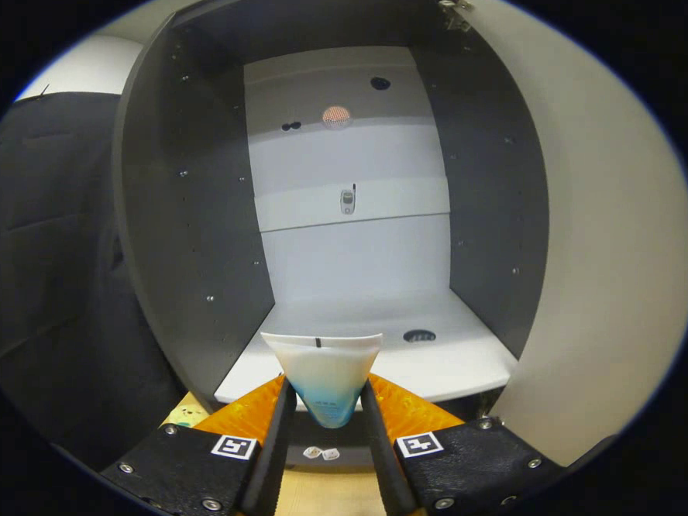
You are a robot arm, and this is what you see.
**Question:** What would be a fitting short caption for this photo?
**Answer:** Gripper holding a tube before a cabinet

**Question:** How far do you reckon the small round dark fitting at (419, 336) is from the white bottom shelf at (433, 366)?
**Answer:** 6.9 cm or so.

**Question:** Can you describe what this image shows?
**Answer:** A wide-angle view shows a black and orange gripper holding a white and blue tube in front of an open, mostly empty cabinet with dark sides.

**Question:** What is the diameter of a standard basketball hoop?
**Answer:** A standard basketball hoop is 18 inches, or about 46 centimetres, in diameter.

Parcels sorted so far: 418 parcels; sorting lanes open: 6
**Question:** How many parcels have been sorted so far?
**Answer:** So far, 418 parcels have been sorted.

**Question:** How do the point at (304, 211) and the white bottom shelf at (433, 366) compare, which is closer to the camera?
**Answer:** The closer one is the white bottom shelf.

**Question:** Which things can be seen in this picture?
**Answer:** There is a two-fingered gripper with orange parts and square markers, a white and blue tube, and a dark-sided cabinet with a white interior.

